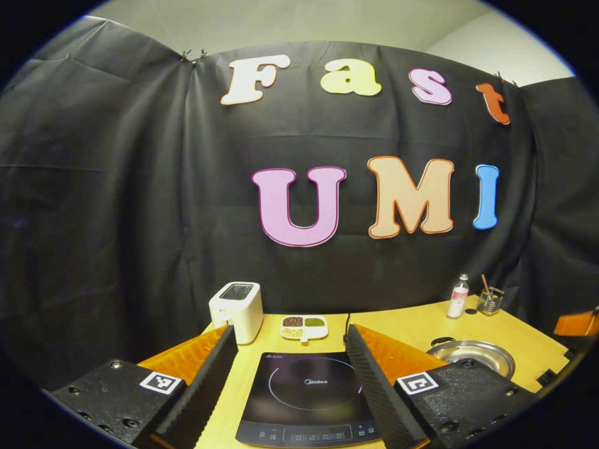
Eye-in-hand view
(1) Can you tell if point <210, 261> is closer to the camera than point <139, 345>?
Solution: nope
(2) What's the z-distance of point <417, 156> from the camera in mm? A rough figure will do.
Solution: 676
(3) Q: distance between point <370, 89> and point <139, 345> in mm? A rough figure will do.
Solution: 1257
(4) Give the 3D distance separating point <249, 127> and point <210, 261>. Give it in mm. A rough figure will do.
Solution: 544
(5) Distance of point <370, 89> from the lens in mm? A rough figure will do.
Solution: 661
